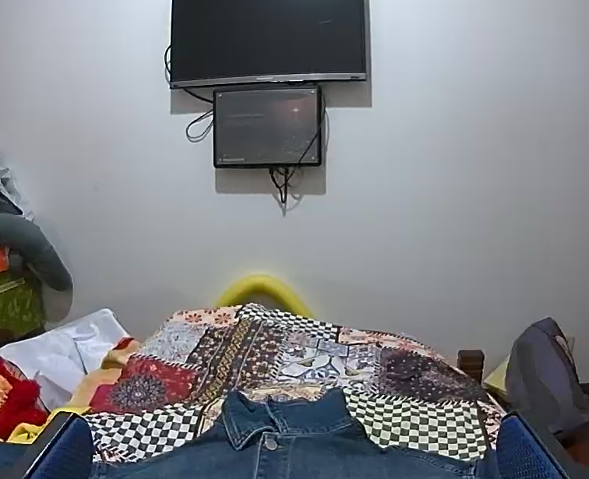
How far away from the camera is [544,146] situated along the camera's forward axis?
1.671 m

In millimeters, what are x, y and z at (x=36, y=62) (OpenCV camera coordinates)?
(-1183, -835, 1875)

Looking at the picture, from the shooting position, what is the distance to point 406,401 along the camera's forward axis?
77.1 centimetres

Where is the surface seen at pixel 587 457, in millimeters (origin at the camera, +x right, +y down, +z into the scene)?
(1046, 755, 1339)

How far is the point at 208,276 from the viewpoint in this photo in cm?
191.0

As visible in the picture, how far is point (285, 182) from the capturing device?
182.0cm

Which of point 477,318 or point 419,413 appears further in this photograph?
point 477,318

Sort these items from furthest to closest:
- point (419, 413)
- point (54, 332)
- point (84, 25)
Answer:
1. point (84, 25)
2. point (54, 332)
3. point (419, 413)

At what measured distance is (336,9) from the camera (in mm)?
1639

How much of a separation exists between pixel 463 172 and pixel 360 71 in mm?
539

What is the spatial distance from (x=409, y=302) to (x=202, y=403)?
3.914ft

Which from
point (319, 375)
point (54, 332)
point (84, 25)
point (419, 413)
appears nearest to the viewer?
point (419, 413)

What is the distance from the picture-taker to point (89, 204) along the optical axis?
1930 mm

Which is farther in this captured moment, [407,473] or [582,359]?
[582,359]

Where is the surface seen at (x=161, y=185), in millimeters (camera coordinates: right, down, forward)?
(-535, -221, 1880)

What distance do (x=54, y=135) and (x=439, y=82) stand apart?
5.347ft

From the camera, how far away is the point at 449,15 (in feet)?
5.409

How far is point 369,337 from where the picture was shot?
110.5cm

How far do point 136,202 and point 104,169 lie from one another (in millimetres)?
210

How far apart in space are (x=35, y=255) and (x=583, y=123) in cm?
230.8

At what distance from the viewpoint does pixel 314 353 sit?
0.996m

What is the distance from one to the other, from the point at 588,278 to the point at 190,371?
1637mm
